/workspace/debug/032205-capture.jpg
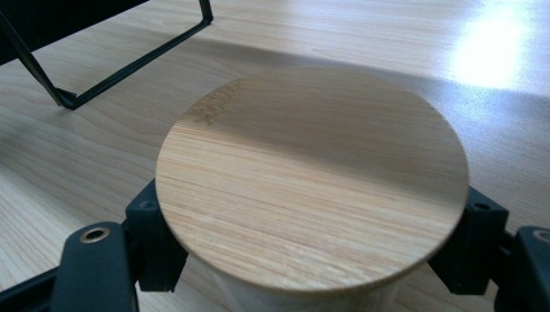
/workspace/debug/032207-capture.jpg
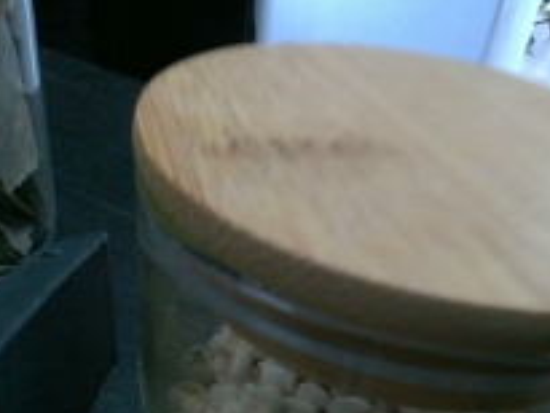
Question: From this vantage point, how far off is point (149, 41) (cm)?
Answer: Around 159.3 centimetres

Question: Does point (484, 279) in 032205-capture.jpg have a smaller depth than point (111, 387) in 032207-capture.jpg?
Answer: Yes

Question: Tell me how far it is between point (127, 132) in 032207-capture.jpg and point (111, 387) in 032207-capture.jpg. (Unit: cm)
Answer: Around 14.5 centimetres

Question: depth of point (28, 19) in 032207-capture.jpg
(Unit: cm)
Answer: Around 14.9 centimetres

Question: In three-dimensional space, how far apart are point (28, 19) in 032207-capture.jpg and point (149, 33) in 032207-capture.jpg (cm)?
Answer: Around 151.8 centimetres

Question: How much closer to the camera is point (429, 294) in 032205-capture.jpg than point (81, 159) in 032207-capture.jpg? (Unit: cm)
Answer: 11.4 centimetres

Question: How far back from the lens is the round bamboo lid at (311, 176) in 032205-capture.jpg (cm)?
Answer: Around 5.3 centimetres

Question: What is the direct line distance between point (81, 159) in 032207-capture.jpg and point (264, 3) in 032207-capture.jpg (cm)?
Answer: Around 172.9 centimetres

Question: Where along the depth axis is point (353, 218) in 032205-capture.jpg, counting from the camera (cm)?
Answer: Around 4.6 centimetres

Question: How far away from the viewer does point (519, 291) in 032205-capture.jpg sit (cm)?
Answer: Around 6.1 centimetres

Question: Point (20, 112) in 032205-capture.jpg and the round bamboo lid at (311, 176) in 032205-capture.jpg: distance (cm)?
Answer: Around 30.3 centimetres

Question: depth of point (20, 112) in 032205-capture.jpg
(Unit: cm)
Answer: Around 24.6 centimetres

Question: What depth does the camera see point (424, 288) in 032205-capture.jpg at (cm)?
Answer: Around 11.3 centimetres

